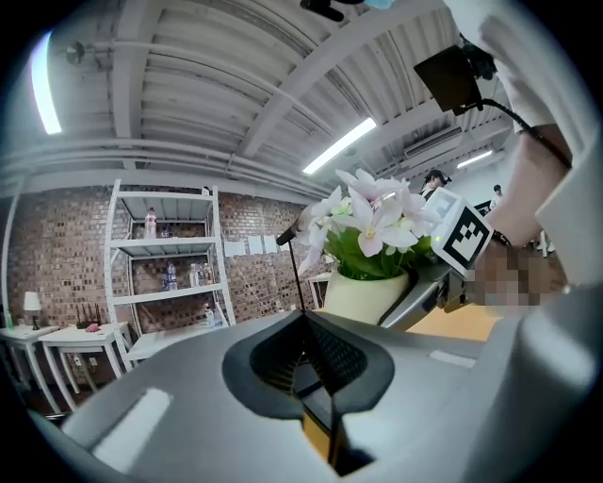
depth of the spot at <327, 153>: 1726 mm
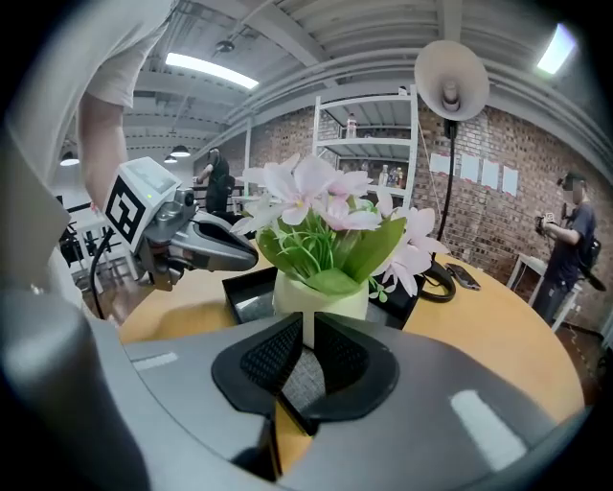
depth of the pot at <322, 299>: 134 mm
